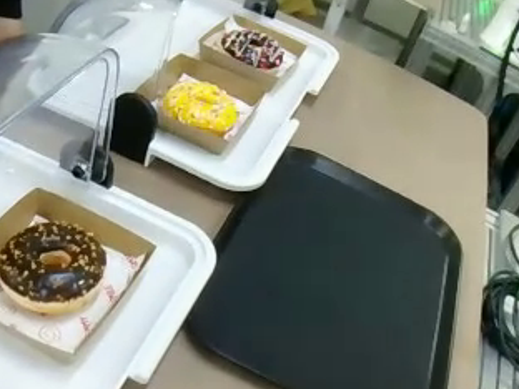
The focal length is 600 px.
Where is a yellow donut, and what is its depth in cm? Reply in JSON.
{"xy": [200, 105], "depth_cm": 69.6}
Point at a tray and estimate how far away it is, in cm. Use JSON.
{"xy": [330, 296], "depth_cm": 59.0}
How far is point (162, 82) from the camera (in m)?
0.73
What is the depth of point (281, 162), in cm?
71.5
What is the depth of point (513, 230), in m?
0.96
